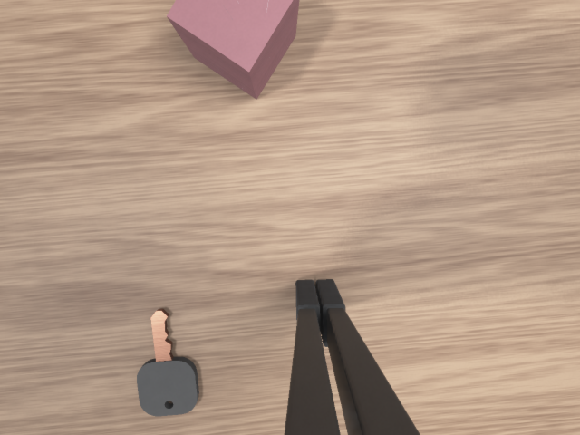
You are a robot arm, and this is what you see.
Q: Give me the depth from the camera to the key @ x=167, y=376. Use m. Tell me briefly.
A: Measured from the camera, the key @ x=167, y=376 is 0.137 m away.
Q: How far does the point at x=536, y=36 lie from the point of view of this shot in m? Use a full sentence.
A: In camera coordinates, the point at x=536, y=36 has a depth of 0.130 m.
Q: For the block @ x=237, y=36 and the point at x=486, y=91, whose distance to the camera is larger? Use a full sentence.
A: Of the two, the block @ x=237, y=36 and the point at x=486, y=91, the farther is the point at x=486, y=91.
